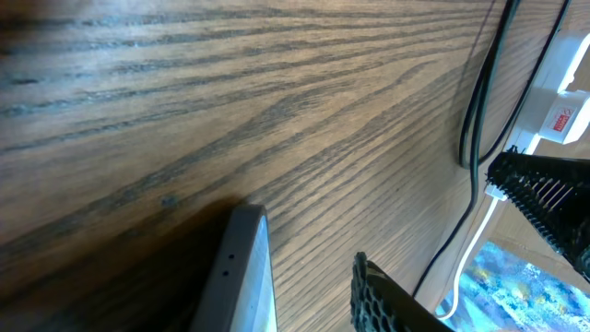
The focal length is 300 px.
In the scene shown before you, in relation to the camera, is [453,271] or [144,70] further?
[453,271]

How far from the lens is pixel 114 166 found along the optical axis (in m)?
0.061

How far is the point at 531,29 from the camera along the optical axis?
235mm

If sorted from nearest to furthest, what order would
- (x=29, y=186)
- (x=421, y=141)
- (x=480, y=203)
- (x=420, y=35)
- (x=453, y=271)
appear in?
(x=29, y=186) → (x=420, y=35) → (x=421, y=141) → (x=480, y=203) → (x=453, y=271)

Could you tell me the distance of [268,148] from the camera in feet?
0.294

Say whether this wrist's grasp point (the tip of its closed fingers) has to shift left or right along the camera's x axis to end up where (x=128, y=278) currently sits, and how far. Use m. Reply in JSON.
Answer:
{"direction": "left", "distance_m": 0.041}

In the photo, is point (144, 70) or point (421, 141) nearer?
point (144, 70)

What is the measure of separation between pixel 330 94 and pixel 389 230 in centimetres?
12.8

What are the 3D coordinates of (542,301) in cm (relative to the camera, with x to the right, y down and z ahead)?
(66.5, 36.3, 79.9)

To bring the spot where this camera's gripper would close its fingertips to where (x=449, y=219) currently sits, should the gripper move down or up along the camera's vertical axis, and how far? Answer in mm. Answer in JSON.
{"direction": "down", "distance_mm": 22}

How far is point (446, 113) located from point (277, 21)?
144 mm

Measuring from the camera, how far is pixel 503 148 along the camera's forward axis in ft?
1.223

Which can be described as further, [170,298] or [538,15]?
[538,15]

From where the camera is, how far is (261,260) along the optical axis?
0.081 metres

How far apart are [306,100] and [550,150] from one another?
2.601 ft

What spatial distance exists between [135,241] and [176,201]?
0.043 ft

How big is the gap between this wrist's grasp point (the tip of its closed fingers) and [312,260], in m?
0.045

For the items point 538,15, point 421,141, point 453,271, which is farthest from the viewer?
point 453,271

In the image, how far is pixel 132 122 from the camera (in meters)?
0.060

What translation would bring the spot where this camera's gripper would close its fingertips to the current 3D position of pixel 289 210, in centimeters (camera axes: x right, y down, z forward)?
(-0.1, -1.8, 1.5)

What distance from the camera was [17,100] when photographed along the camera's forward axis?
0.047m

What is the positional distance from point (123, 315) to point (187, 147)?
48 millimetres

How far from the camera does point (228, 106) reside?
0.243 ft

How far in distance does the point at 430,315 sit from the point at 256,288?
40mm

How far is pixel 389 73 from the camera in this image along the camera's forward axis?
118 millimetres

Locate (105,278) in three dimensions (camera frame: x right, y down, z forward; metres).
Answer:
(-0.045, 0.026, 0.070)

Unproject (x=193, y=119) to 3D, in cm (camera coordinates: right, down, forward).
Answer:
(-2.4, -1.1, 6.9)
